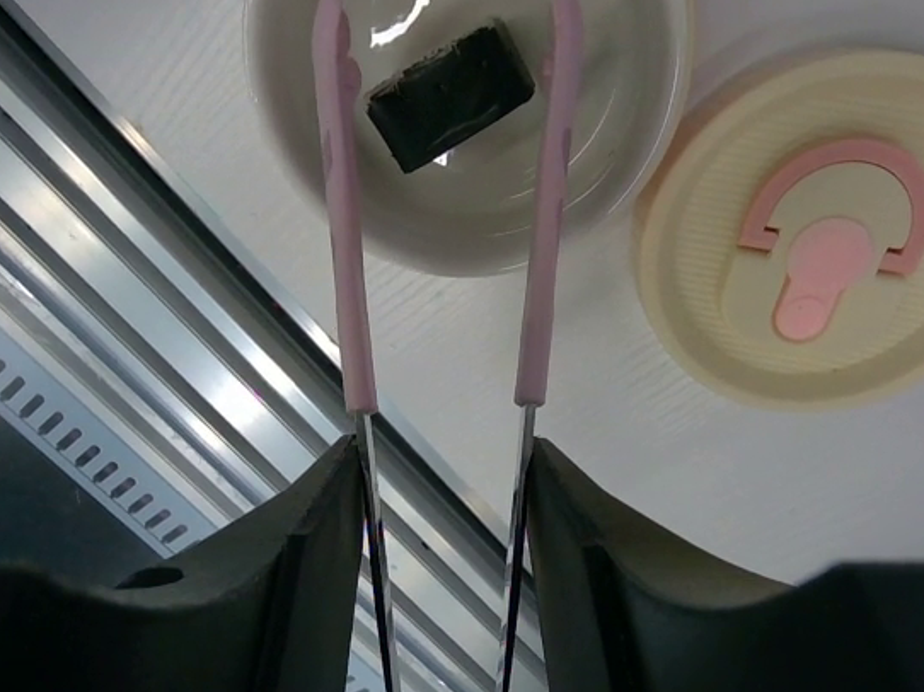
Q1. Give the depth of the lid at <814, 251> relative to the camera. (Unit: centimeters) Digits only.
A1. 20.6

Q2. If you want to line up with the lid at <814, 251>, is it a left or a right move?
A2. right

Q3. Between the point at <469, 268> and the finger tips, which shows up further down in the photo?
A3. the finger tips

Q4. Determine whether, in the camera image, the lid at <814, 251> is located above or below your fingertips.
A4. above

